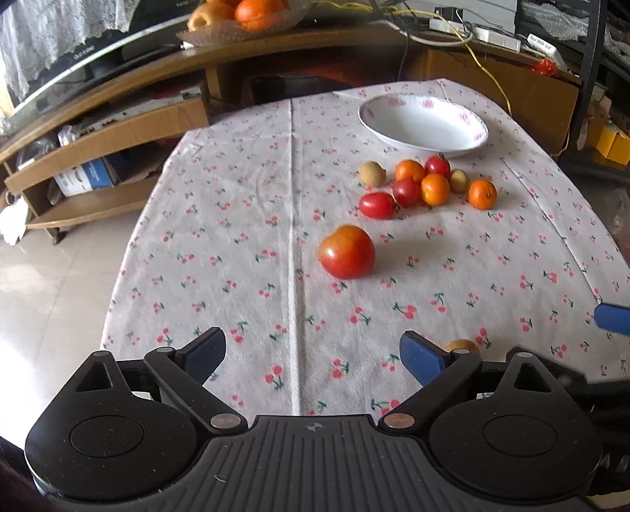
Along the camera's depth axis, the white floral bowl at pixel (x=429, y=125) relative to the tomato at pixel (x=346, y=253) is farther.
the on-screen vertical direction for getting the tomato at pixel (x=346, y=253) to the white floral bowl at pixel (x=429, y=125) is up
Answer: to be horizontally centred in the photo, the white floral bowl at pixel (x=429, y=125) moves left.
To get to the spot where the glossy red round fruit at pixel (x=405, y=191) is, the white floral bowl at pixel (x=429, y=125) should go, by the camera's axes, 8.2 centimeters left, 13.5 centimeters down and 10.6 centimeters back.
